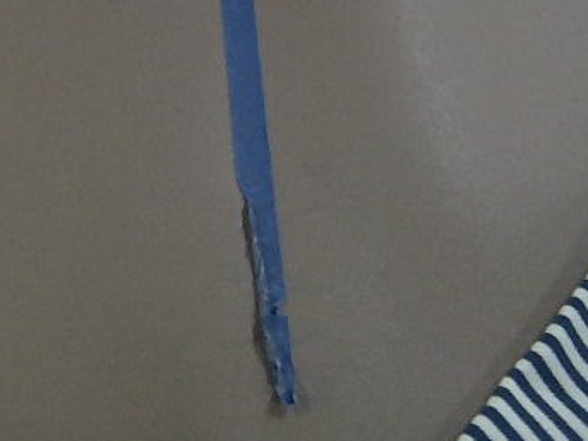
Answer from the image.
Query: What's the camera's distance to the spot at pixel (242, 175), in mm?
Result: 211 mm
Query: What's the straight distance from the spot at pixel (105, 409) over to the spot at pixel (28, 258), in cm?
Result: 4.2 cm
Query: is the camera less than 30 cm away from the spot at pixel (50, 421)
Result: yes
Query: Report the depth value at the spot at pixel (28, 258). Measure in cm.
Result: 19.1 cm
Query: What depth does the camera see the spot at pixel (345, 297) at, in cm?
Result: 20.0 cm
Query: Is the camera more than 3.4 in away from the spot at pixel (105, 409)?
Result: yes
